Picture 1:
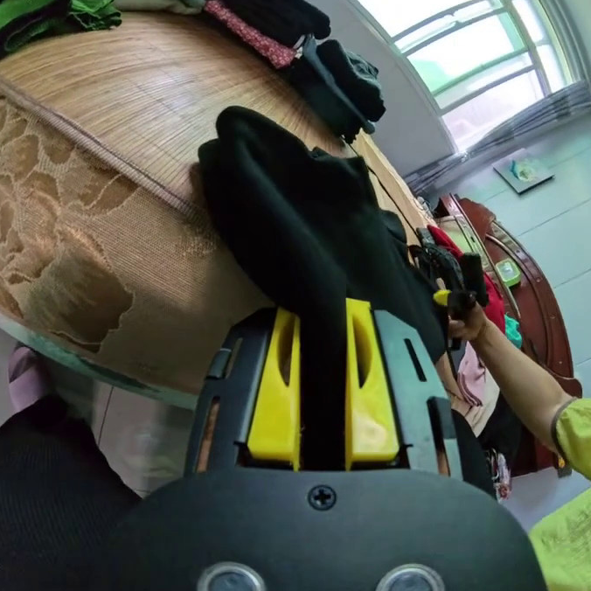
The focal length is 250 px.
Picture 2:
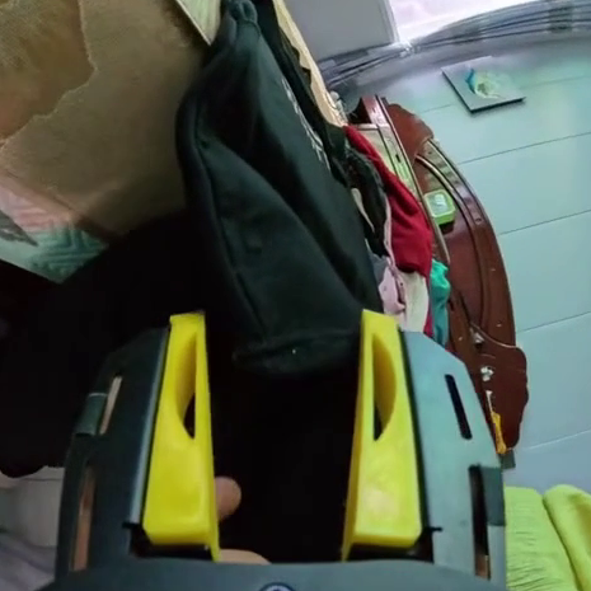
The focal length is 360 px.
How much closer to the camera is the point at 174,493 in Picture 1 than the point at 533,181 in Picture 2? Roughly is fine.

2273 millimeters

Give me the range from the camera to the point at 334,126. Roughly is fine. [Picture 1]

roughly 802 millimeters

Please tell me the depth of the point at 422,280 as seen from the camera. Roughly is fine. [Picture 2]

roughly 1322 millimeters

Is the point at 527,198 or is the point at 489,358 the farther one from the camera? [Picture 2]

the point at 527,198

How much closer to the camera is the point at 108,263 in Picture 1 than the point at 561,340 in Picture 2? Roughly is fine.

1711 millimeters

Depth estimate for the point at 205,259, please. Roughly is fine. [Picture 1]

roughly 218 millimeters

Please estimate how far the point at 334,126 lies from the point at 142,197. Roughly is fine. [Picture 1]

roughly 875 millimeters

